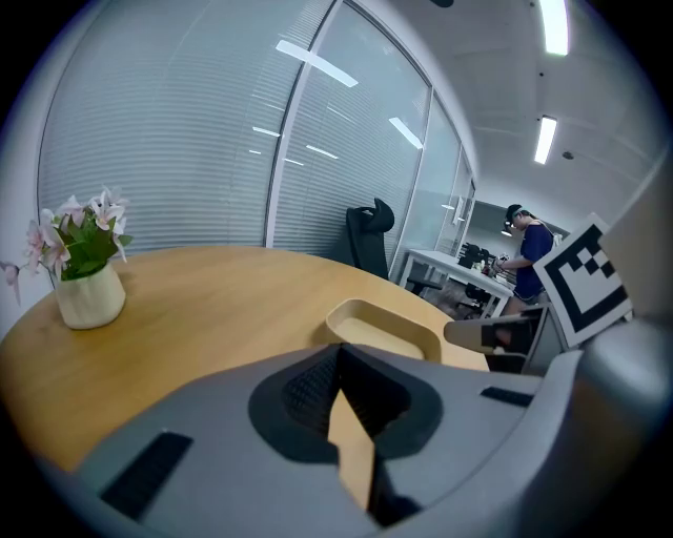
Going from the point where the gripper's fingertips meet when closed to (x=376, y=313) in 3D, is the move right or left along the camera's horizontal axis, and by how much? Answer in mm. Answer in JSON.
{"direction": "right", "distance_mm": 64}

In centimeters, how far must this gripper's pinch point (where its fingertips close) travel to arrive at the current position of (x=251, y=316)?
19.3

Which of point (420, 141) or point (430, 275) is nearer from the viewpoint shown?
point (420, 141)

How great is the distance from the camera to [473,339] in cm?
12.1

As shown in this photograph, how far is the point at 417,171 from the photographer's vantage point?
1106 millimetres

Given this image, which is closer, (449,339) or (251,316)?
(449,339)

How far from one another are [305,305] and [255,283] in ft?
0.43

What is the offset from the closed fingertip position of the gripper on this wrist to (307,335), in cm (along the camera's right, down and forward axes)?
(-5.3, 4.6, 11.9)

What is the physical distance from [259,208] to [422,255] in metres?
1.35

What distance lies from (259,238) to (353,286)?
0.49 m

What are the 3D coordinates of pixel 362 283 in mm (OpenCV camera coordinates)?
(74, 38, 471)

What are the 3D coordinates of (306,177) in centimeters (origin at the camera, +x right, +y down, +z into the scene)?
(-14.2, -42.9, 65.9)

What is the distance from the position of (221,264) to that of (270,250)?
8.81 inches

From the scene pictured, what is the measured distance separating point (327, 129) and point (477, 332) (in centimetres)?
88.8

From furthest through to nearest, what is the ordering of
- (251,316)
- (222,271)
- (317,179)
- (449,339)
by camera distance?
(317,179) → (222,271) → (251,316) → (449,339)

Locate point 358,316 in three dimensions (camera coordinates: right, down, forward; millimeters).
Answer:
(39, 89, 297)

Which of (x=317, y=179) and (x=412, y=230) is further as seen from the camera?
(x=412, y=230)

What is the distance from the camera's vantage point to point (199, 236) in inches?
19.38

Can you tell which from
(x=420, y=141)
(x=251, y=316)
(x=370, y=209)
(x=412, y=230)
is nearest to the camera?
(x=251, y=316)

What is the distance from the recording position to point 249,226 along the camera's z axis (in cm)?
60.7

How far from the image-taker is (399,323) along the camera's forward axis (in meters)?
0.26

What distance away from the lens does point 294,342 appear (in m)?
0.21

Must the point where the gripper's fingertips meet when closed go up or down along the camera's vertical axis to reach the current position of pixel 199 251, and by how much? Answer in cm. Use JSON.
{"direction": "up", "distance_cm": 11.4}

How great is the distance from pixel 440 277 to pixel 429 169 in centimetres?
230.1

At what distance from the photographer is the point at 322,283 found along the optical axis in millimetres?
413

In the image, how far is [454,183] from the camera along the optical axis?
168.9 centimetres

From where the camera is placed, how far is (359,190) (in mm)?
867
